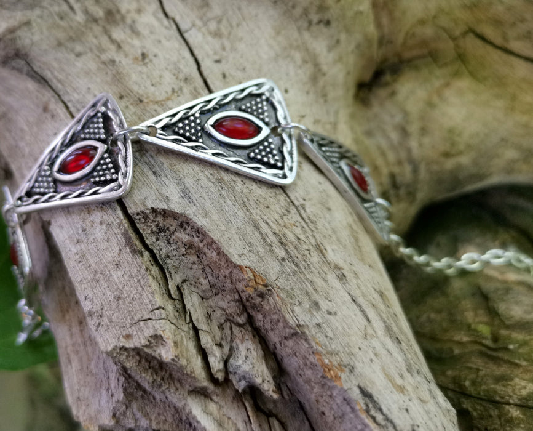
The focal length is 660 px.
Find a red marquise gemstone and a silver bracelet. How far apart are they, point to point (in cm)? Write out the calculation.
Red marquise gemstone: at (236, 128), depth: about 11.0 cm
Silver bracelet: at (209, 138), depth: about 10.8 cm
Gap in the image plane: about 0.5 cm
Depth gap = 11.0 - 10.8 = 0.2 cm
Straight-line distance = sqrt(gap in the image plane^2 + depth gap^2) = sqrt(0.5^2 + 0.2^2) = 0.5 cm
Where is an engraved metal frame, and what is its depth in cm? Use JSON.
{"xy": [225, 151], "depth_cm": 10.7}
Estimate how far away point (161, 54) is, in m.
0.12
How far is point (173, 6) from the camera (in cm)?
11.9
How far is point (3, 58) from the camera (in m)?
0.12
